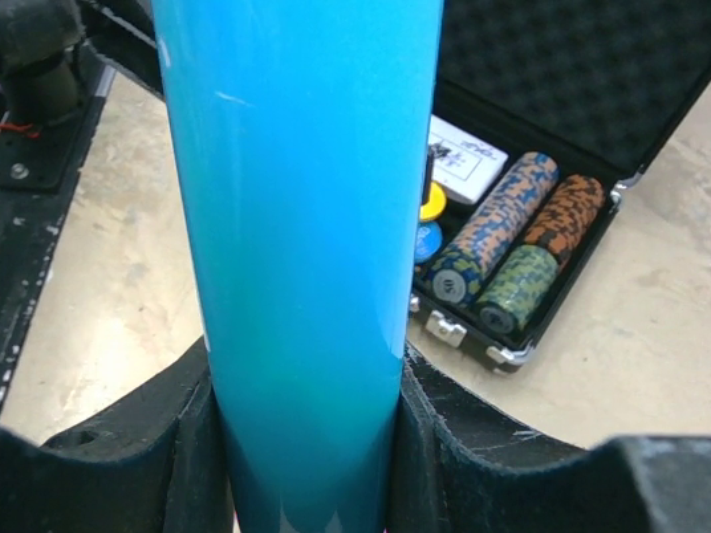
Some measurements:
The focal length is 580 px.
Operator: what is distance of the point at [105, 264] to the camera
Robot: The point at [105, 264] sits about 459 mm away.
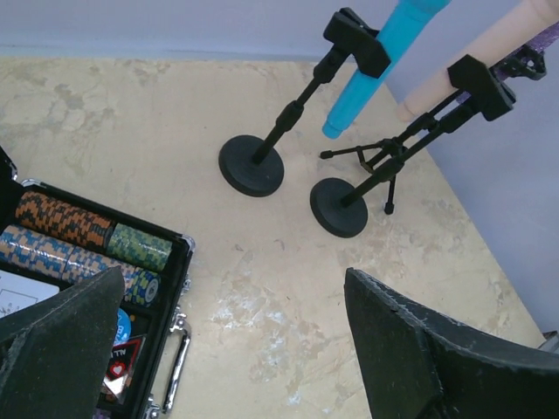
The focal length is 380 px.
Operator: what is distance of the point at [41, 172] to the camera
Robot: The point at [41, 172] sits about 444 mm away.
